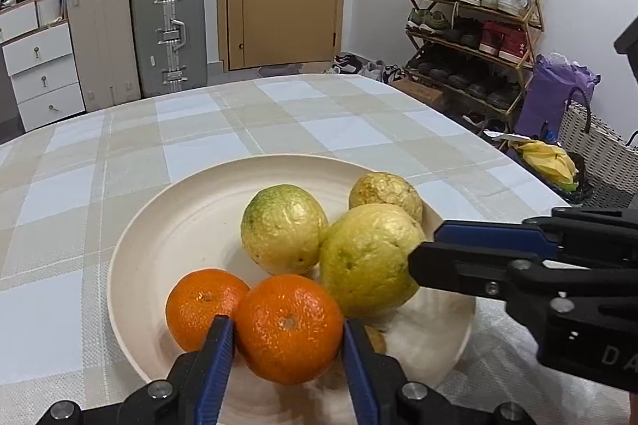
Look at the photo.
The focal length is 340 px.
Is the orange at (288, 321) narrow enough to be grasped by fingers that can open only to 6.5 centimetres?
Answer: yes
If the robot picked up the shoe rack at (530, 21) and set it down at the cream plate at (188, 228), would the object move farther from the camera or closer to the camera?
Answer: closer
Horizontal direction for moving the cream plate at (188, 228) to the shoe rack at (530, 21)? (left/right)
Answer: right
To get the orange at (288, 321) onto the shoe rack at (530, 21), is the required image direction down or up?
Answer: up
Measured from the camera, is the cream plate at (188, 228) farther or closer than the orange at (288, 321)?
Answer: farther
